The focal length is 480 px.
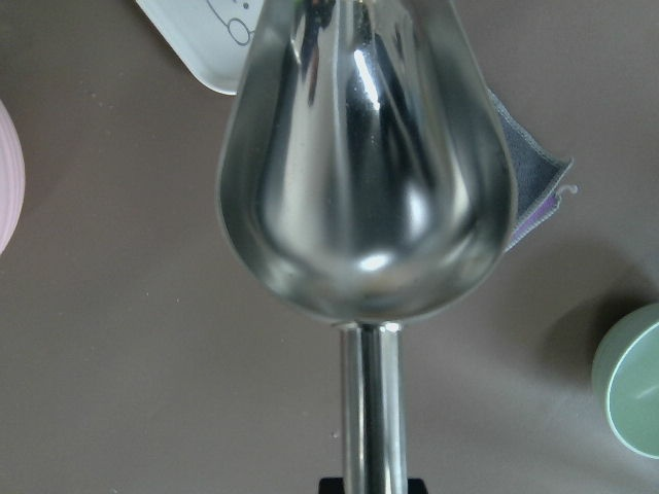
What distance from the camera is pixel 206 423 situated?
40.1cm

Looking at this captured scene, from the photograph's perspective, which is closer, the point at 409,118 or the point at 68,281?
the point at 409,118

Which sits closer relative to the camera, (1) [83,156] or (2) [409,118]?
(2) [409,118]

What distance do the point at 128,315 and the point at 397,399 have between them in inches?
12.45

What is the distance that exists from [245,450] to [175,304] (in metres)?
0.14

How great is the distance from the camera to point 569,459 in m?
0.44

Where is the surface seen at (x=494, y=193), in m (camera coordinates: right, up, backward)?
(0.043, 0.014, -0.126)

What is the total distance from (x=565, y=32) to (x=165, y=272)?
1.138 feet

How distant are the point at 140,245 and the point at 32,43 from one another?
15.3 centimetres

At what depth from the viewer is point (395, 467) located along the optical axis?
0.10 m

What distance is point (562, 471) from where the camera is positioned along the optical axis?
0.44 meters

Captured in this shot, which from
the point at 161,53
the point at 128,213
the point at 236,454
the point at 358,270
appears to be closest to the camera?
the point at 358,270

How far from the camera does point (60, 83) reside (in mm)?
327

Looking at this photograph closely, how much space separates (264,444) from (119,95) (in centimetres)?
30.1

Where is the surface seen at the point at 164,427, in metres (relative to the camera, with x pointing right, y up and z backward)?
(-0.140, -0.153, -0.399)

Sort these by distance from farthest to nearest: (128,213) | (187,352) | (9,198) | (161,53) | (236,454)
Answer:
(236,454)
(187,352)
(128,213)
(161,53)
(9,198)

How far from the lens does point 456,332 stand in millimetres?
399

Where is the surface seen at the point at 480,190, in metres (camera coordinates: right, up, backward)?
(0.038, 0.014, -0.121)

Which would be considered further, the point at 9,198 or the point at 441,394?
the point at 441,394

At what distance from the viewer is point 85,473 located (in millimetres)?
404

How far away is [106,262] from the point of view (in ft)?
1.18

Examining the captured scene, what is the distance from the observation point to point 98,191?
347 mm

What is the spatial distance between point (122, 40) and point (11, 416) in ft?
1.01
